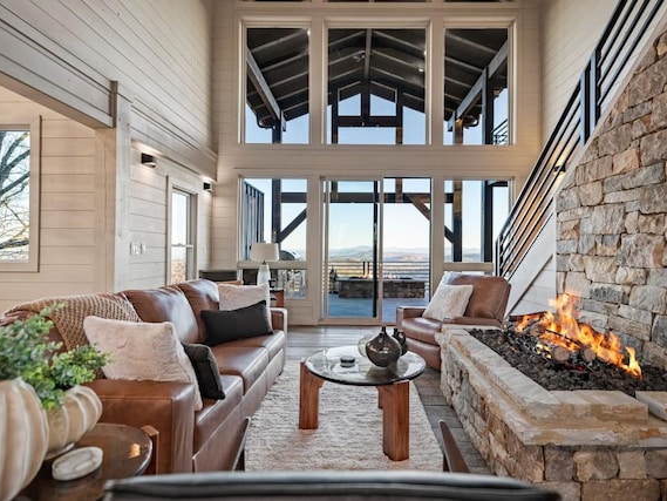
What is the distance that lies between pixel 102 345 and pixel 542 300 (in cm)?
374

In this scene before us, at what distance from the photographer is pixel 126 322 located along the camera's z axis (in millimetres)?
2115

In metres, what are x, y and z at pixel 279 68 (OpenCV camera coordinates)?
(-0.91, -3.09, 6.80)

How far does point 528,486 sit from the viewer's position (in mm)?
487

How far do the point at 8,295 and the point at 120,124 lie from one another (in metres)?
1.89

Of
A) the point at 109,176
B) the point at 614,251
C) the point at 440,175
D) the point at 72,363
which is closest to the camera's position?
the point at 72,363

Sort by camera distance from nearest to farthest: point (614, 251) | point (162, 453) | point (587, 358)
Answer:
1. point (162, 453)
2. point (587, 358)
3. point (614, 251)

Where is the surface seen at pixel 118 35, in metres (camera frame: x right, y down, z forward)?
(-1.92, -1.93, 3.65)

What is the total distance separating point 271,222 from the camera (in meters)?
6.48

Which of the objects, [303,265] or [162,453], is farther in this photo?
[303,265]

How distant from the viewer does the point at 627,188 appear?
2.51 m

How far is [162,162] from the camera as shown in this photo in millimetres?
4528

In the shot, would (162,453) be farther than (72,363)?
Yes

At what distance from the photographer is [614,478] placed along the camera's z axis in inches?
65.9

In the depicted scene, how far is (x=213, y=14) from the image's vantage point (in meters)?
6.28

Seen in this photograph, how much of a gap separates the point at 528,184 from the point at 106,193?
4.32 m

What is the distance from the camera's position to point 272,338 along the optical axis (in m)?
3.47

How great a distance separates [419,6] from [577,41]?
7.95 ft

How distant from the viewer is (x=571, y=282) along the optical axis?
318 centimetres

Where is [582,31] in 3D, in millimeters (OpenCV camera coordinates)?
(3131, -2760, 4867)

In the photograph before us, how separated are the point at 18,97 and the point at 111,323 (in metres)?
3.11

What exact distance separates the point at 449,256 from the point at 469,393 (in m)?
3.90

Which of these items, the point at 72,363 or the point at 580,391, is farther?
the point at 580,391
